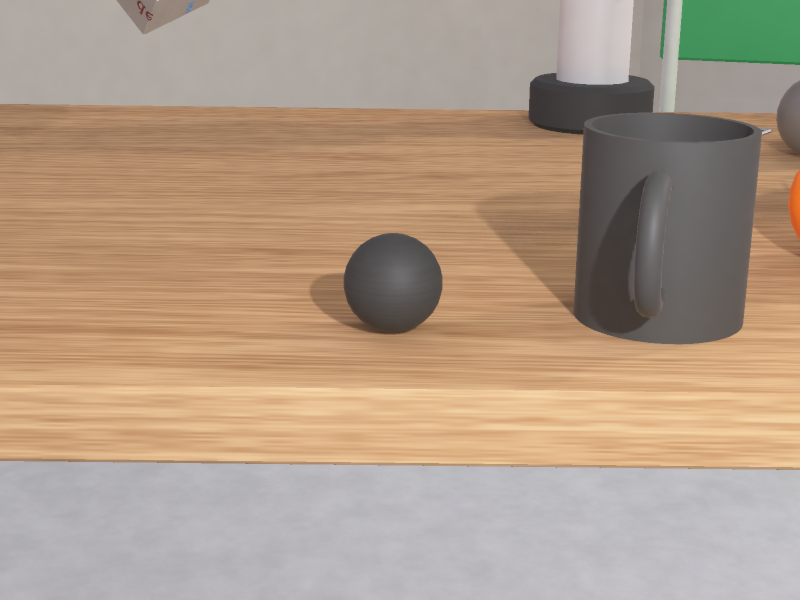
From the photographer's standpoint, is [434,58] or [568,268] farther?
[434,58]

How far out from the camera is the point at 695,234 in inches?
19.37

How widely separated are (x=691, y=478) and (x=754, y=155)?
1581 mm

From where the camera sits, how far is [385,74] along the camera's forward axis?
441.5 centimetres

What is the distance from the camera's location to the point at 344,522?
1854 mm

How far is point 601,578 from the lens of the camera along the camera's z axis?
1.711 metres

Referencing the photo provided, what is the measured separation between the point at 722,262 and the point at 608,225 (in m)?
0.047

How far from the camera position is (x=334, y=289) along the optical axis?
56.9 cm

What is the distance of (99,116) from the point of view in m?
0.995

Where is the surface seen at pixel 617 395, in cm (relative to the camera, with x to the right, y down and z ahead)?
(7.8, 3.4, 45.6)

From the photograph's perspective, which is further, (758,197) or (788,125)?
(788,125)

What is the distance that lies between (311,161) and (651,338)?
15.12 inches

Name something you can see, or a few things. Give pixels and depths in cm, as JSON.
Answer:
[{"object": "ball", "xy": [393, 282], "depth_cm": 49.2}]

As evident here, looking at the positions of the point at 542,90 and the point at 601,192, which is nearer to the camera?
the point at 601,192

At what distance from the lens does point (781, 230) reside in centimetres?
68.0

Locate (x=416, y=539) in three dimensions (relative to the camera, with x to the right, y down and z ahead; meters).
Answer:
(0.023, 0.340, 1.808)

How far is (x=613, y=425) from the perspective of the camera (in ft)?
1.504

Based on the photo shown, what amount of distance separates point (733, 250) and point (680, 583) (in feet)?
4.220
